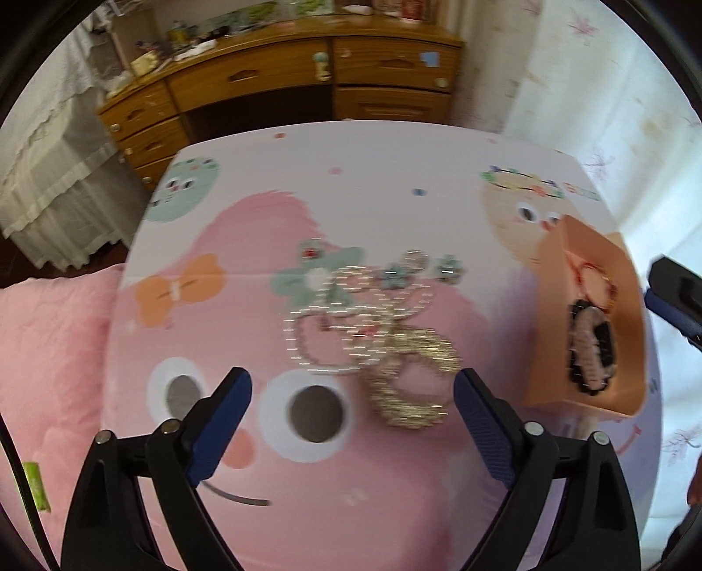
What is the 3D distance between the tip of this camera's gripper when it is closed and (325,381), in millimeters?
63

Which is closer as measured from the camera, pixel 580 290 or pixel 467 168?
pixel 580 290

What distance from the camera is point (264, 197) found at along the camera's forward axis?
257 millimetres

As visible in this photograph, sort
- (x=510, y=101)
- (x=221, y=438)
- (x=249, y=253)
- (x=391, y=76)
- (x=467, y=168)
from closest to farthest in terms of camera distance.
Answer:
1. (x=221, y=438)
2. (x=249, y=253)
3. (x=467, y=168)
4. (x=510, y=101)
5. (x=391, y=76)

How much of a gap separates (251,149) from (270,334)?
0.813ft

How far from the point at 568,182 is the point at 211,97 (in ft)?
2.943

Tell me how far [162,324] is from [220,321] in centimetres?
6.7

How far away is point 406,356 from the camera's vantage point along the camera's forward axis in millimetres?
191

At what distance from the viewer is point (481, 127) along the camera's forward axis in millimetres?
498

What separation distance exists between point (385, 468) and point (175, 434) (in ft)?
0.481

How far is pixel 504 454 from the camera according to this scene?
0.063 m

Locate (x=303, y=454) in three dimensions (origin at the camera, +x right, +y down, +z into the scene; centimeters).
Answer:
(-3.2, 11.1, 16.5)

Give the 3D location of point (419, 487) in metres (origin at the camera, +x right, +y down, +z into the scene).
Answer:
(0.050, 0.134, 0.153)

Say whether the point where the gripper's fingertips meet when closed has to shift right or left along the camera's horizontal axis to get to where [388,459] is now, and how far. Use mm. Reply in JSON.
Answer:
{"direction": "right", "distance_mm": 28}

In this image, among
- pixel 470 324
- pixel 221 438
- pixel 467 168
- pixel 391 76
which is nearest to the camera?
pixel 221 438

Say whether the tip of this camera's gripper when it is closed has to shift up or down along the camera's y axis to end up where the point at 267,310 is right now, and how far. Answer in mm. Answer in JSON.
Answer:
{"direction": "up", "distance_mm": 24}

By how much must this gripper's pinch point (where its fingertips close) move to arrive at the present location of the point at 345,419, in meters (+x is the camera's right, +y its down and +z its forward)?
(-0.002, 0.050, 0.045)

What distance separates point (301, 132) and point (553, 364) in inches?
14.64

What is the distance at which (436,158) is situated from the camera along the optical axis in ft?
0.907

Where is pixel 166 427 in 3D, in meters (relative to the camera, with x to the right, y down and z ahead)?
(-0.060, 0.043, 0.066)

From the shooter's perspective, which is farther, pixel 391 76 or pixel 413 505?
pixel 391 76

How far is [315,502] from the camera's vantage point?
0.151 m

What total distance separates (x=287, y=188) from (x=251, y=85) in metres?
0.603

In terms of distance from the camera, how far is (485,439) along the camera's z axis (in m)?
0.077

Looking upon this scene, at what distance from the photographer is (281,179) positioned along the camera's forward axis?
0.267m

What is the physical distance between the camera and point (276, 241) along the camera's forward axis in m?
0.234
